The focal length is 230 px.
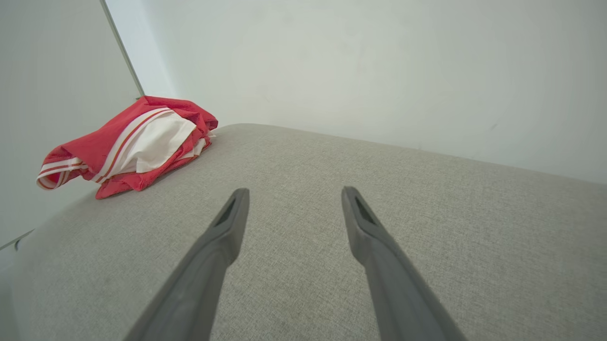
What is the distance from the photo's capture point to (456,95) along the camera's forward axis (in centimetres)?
43.6

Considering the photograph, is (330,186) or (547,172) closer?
(330,186)

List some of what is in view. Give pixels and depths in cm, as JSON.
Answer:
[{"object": "garment", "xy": [127, 147], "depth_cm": 35.4}]

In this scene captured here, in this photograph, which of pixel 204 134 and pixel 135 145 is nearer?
pixel 135 145

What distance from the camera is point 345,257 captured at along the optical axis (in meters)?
0.20

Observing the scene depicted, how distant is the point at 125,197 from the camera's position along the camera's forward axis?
36.0 centimetres

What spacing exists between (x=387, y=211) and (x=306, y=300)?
122mm

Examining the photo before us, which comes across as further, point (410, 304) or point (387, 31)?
point (387, 31)

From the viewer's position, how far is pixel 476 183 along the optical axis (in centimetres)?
26.7

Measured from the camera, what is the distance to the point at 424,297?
0.196 ft

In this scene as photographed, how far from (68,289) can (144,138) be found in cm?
22.5

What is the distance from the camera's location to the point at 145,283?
22.4 centimetres

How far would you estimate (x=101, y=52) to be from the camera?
809mm

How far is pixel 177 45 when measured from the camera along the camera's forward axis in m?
0.87

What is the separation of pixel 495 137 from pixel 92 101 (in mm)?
1242

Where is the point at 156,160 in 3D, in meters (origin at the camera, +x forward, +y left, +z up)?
(0.374, 0.241, 0.046)

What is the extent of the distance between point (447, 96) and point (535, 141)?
0.17 meters

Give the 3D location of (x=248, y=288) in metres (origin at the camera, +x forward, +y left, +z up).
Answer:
(0.197, 0.047, -0.085)
